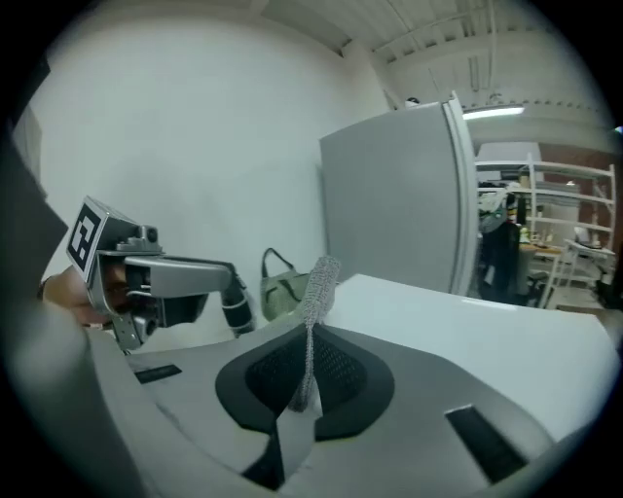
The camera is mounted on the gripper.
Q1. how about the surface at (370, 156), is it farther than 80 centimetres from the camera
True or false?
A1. false

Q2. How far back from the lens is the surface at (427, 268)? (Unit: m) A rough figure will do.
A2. 0.48 metres

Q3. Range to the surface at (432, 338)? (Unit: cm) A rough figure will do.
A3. 12 centimetres

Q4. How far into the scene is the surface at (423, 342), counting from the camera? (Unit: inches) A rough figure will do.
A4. 5 inches

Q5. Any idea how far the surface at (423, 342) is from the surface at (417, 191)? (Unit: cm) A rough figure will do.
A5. 52 centimetres

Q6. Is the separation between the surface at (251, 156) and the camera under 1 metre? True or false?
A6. true

